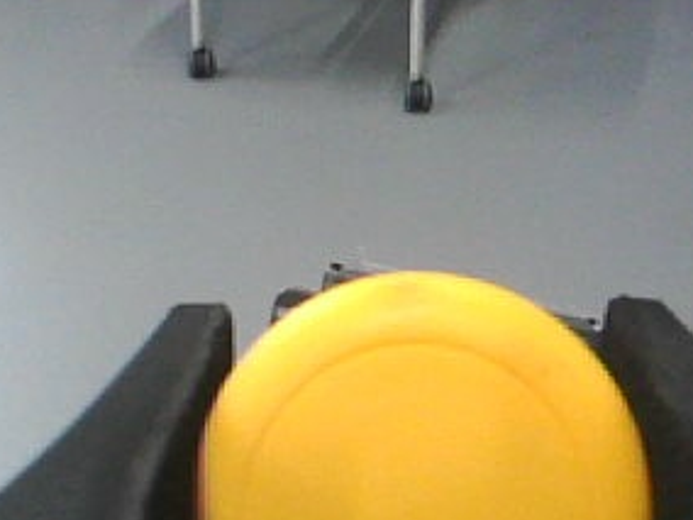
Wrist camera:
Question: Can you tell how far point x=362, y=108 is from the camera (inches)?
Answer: 83.5in

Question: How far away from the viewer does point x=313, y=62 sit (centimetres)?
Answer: 225.9cm

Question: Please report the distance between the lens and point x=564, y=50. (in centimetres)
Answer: 222.4cm

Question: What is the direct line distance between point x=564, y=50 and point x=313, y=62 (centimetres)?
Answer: 47.6cm

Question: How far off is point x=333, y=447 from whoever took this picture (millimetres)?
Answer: 97mm

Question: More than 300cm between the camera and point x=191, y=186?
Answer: no

